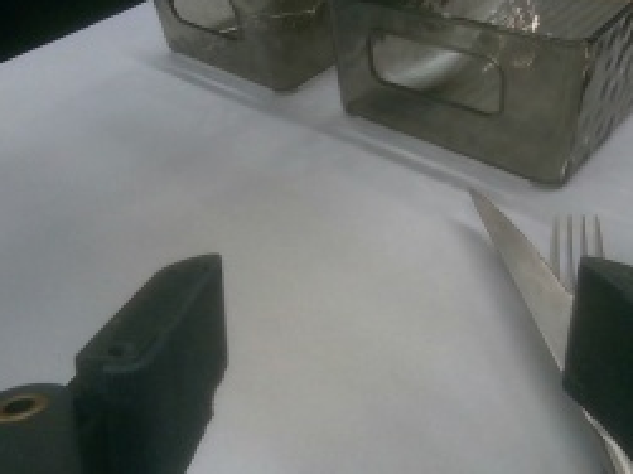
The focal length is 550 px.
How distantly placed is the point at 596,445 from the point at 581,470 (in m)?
0.01

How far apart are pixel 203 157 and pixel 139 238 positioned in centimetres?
7.3

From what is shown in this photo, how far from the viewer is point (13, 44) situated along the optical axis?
2.194 feet

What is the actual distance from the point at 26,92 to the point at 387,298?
365 mm

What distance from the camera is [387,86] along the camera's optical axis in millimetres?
310

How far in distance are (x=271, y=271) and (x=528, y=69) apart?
0.15m

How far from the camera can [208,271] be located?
0.09 m

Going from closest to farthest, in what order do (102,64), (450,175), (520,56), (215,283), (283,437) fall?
(215,283)
(283,437)
(520,56)
(450,175)
(102,64)

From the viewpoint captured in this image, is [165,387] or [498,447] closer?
[165,387]

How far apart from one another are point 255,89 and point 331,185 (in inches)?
5.19

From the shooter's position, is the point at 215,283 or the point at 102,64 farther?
the point at 102,64

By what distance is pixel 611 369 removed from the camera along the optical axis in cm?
8.5

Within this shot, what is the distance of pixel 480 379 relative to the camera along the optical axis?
20.0cm

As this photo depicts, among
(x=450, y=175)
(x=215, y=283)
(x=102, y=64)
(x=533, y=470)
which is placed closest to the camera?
(x=215, y=283)

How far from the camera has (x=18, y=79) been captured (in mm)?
468

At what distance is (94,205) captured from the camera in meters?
0.32

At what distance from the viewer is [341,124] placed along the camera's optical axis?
34.6 centimetres

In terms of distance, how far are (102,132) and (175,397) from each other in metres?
0.34

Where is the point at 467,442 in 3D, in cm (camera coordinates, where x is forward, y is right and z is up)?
(18.4, 5.2, -7.1)

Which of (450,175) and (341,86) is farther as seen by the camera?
(341,86)

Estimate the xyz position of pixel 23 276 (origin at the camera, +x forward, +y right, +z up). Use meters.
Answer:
(0.286, -0.148, -0.020)

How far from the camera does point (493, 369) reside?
0.20m

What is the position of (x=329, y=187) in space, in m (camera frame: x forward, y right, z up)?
(0.300, 0.007, 0.027)
